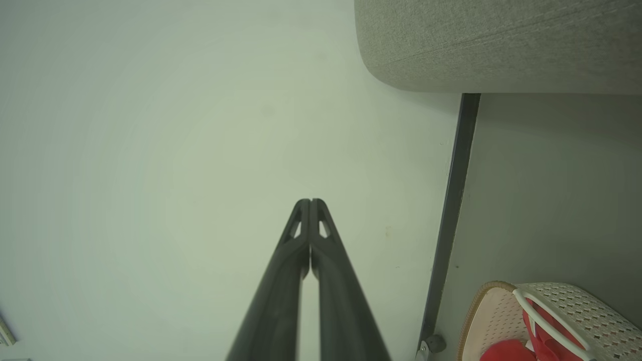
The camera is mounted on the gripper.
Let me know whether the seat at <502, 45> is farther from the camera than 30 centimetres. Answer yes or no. no
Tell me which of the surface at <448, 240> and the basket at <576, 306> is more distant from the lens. the surface at <448, 240>
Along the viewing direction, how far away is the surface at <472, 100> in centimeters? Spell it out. fifty-eight centimetres
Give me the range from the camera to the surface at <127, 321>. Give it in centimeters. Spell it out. sixty-eight centimetres
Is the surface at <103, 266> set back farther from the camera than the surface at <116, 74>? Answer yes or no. yes
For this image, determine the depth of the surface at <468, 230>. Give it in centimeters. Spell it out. sixty-seven centimetres
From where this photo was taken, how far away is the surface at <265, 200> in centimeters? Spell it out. sixty-one centimetres
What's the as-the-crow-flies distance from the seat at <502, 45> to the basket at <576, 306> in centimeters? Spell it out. forty-one centimetres
